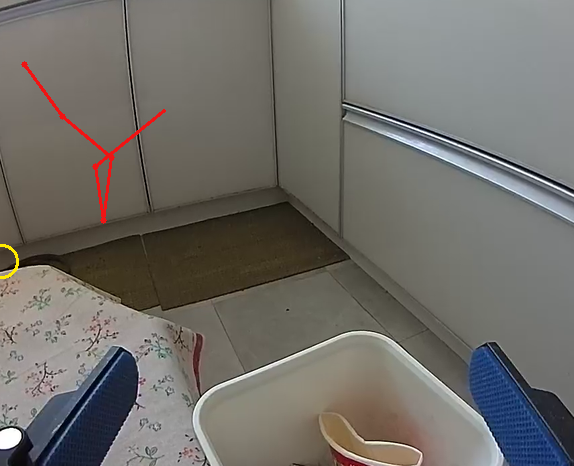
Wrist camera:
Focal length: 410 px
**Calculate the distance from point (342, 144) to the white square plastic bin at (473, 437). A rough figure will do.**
0.68 m

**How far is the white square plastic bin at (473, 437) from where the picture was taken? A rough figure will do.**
0.31 m

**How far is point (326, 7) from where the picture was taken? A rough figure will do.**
0.79 m

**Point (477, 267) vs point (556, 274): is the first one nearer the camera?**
No

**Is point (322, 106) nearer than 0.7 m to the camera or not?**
No

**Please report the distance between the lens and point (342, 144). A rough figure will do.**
0.88 m

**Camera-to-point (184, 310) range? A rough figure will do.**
0.90 m

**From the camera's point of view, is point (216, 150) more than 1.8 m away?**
No

